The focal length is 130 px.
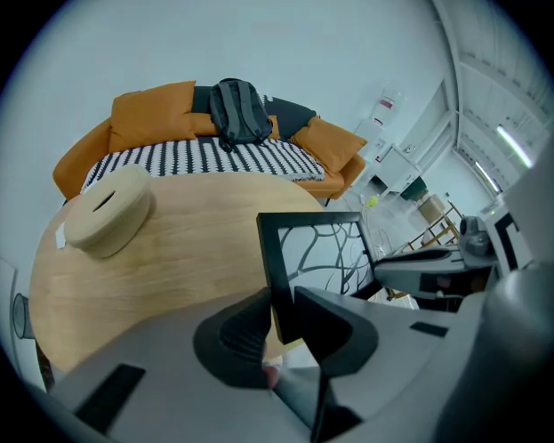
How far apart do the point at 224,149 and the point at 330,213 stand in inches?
26.99

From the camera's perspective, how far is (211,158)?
55.0cm

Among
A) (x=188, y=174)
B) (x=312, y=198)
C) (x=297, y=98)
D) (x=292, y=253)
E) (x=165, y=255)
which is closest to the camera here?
(x=292, y=253)

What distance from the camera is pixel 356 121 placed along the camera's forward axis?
1.132 meters

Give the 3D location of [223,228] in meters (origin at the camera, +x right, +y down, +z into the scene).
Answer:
(-0.122, 0.015, 0.295)

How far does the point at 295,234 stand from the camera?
123 millimetres

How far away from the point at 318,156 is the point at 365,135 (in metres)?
0.907

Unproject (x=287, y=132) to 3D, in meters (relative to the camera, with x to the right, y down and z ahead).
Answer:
(0.083, -0.721, 0.960)

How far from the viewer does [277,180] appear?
0.463 metres

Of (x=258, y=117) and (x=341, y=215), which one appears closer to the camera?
(x=341, y=215)

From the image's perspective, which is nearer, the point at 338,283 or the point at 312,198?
the point at 338,283

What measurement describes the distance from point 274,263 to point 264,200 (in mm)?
294

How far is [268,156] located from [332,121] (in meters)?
0.954

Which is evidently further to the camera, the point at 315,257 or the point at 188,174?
the point at 188,174

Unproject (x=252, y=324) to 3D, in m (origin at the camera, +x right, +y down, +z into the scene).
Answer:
(-0.015, 0.065, 0.072)

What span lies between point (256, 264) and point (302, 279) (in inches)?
6.81

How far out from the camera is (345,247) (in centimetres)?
13.4

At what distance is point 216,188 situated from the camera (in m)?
0.359

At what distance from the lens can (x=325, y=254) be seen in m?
0.126

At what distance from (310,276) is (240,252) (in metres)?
0.192

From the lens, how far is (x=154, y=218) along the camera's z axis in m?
0.250

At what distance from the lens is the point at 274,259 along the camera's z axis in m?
0.110

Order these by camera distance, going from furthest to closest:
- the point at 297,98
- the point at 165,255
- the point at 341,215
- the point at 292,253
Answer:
the point at 297,98, the point at 165,255, the point at 341,215, the point at 292,253
